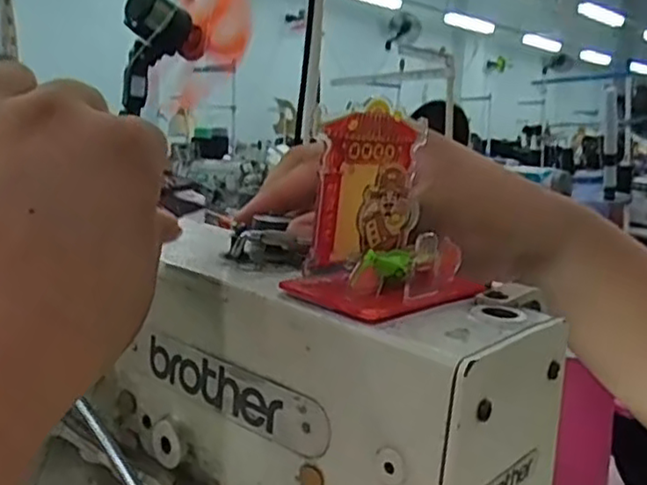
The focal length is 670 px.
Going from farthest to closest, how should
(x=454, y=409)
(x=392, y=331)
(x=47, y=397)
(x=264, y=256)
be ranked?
1. (x=264, y=256)
2. (x=392, y=331)
3. (x=454, y=409)
4. (x=47, y=397)

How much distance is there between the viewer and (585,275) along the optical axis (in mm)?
341

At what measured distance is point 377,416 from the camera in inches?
8.66

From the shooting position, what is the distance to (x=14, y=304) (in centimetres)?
16.9

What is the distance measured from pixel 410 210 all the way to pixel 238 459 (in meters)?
0.12

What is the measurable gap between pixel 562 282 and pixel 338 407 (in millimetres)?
167

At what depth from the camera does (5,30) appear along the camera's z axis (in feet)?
2.79

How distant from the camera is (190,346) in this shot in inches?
11.07

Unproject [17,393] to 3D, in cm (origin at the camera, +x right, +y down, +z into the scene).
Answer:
(-7.3, 3.6, 16.0)

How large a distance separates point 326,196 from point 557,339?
10.0cm

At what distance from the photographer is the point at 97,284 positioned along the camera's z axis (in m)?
0.19

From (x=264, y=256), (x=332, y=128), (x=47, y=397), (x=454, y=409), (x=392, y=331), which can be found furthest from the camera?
(x=264, y=256)

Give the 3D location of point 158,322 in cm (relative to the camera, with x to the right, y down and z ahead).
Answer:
(-7.3, 3.5, 29.6)

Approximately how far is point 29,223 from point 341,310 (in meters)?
0.10

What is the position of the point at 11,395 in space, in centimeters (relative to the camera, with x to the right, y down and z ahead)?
(-7.4, 3.6, 15.9)

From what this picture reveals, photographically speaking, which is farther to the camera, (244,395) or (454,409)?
(244,395)

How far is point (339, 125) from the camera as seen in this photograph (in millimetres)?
248

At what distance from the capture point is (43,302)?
6.85 inches

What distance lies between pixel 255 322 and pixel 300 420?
0.04 m

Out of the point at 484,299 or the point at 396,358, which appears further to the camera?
the point at 484,299

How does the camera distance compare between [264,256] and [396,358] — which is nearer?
[396,358]

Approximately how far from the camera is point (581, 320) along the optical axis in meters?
0.36

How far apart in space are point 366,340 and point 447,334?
27 mm
